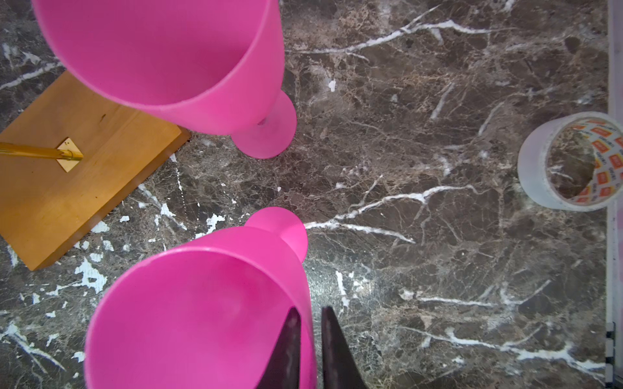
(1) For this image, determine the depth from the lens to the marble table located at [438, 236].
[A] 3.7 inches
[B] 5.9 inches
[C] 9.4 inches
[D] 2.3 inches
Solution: [C]
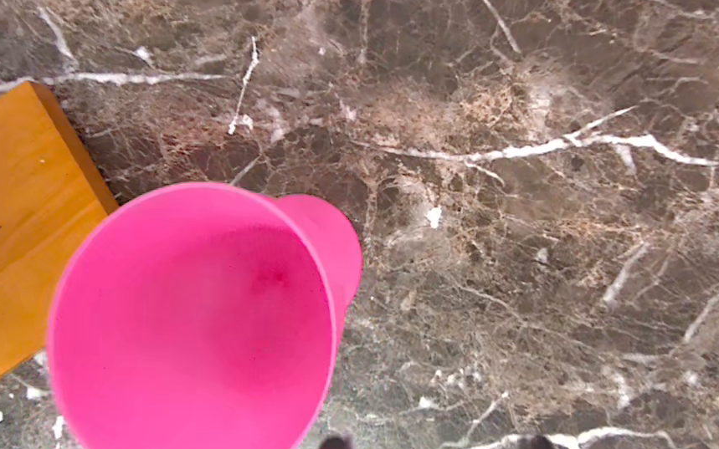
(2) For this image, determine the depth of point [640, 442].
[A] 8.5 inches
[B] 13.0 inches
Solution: [B]
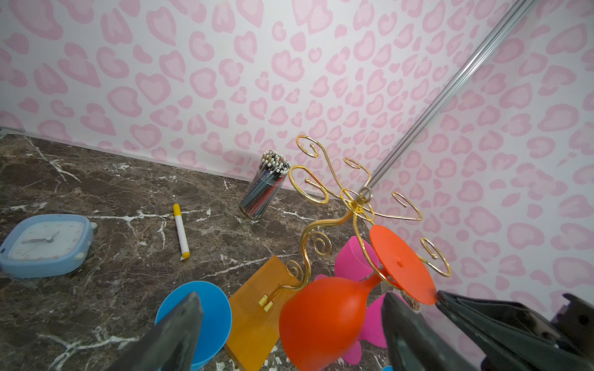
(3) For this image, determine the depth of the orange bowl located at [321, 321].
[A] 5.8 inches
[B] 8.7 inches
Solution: [B]
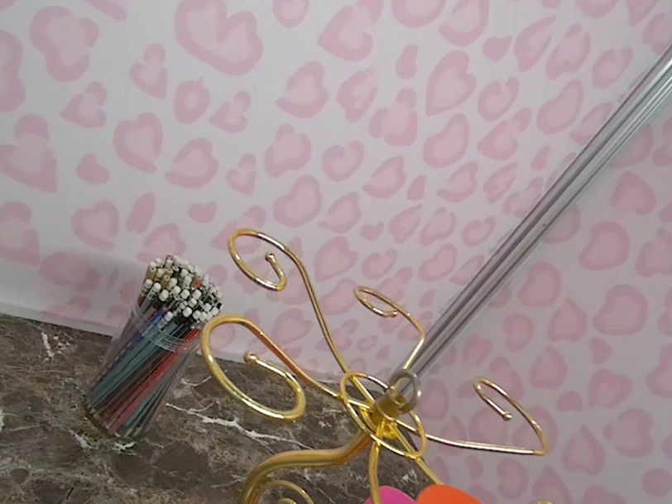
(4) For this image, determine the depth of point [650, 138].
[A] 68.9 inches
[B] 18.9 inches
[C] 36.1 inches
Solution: [C]
